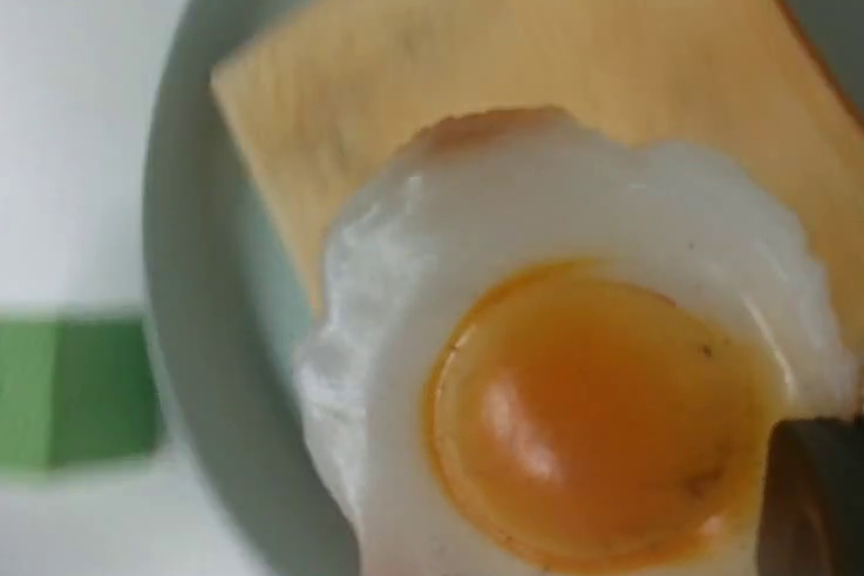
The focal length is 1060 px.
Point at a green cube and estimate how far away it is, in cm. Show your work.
Location: (46, 378)
Edge pixels: (47, 469), (49, 318)
Size in pixels = √((49 − 47)² + (469 − 318)²) = 151 px
Physical size ≈ 3.3 cm
Depth = focal length × physical size / size in pixels = 1060 × 3.3 / 151 = 23.2 cm
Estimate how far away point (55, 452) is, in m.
0.237
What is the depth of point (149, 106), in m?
0.277
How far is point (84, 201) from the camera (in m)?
0.283
